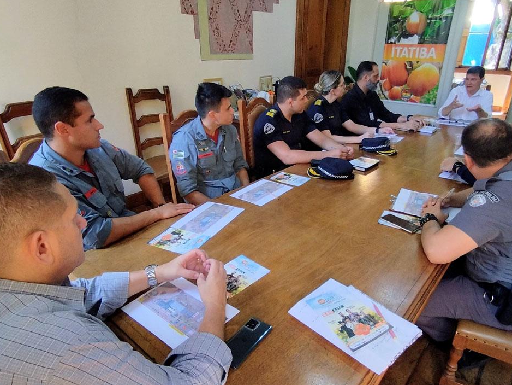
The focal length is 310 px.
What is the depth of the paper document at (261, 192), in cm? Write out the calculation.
Opposite edges: (230, 195), (292, 187)
Physical size across the line of sight ≈ 30.4 cm
Size in the image = √((292 - 230)² + (195 - 187)²) = 63 px
Depth = focal length · physical size / size in the image = 310 · 30.4 / 63 = 149.6 cm
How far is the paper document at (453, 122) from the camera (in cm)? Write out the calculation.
Opposite edges: (435, 121), (469, 124)
Physical size across the line of sight ≈ 33.6 cm
Size in the image = √((469 - 435)² + (124 - 121)²) = 34 px
Depth = focal length · physical size / size in the image = 310 · 33.6 / 34 = 306.4 cm
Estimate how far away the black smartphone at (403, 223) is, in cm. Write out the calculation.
Opposite edges: (382, 216), (419, 230)
Physical size across the line of sight ≈ 15.9 cm
Size in the image = √((419 - 382)² + (230 - 216)²) = 40 px
Depth = focal length · physical size / size in the image = 310 · 15.9 / 40 = 123.2 cm
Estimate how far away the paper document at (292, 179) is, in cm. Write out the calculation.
Opposite edges: (272, 175), (305, 182)
Physical size across the line of sight ≈ 18.6 cm
Size in the image = √((305 - 272)² + (182 - 175)²) = 34 px
Depth = focal length · physical size / size in the image = 310 · 18.6 / 34 = 169.6 cm
